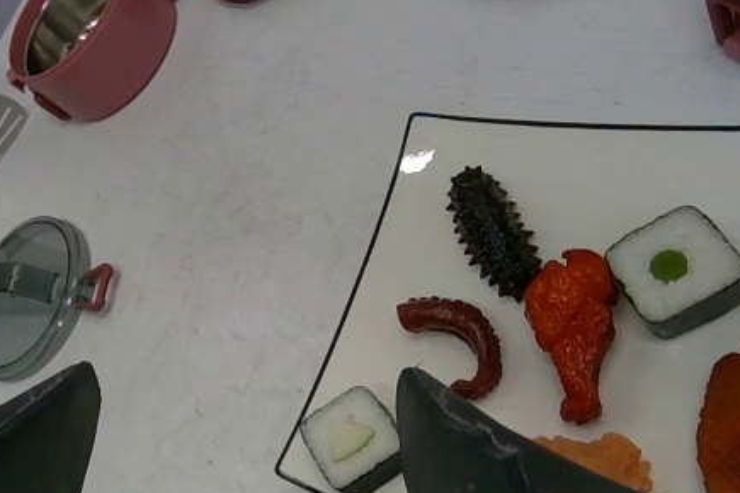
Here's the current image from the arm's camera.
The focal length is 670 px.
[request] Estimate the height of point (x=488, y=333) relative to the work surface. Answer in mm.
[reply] Its height is 18mm.
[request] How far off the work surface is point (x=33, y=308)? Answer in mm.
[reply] It's 15mm up.
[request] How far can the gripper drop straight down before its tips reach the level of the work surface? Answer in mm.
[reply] The tips are 201mm up.
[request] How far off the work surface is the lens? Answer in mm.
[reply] The camera is at 316mm.
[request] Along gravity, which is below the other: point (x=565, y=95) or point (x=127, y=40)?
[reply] It's point (x=565, y=95).
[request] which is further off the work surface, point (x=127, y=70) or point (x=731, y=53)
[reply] Point (x=127, y=70) is higher.
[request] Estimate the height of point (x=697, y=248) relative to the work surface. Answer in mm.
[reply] Its height is 30mm.
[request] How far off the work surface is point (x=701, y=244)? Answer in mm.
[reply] Its height is 31mm.
